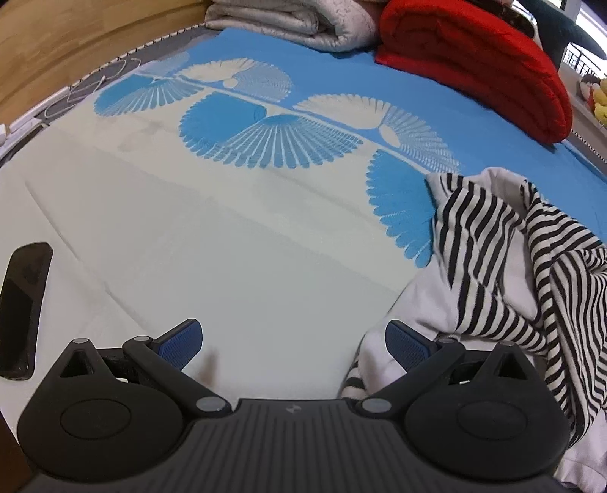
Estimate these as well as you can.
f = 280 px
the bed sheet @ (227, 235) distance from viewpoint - 26.3 cm
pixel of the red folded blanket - (474, 64)
